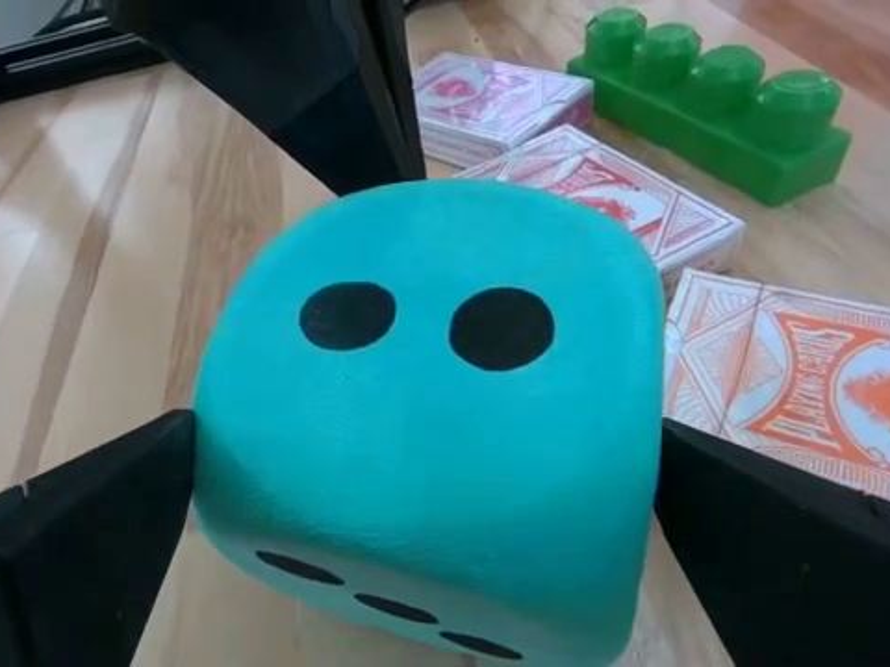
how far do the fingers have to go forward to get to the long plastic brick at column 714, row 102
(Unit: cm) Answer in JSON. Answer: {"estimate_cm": 15.5}
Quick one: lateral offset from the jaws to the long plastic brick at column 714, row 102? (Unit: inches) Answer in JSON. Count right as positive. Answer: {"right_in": 4.9}
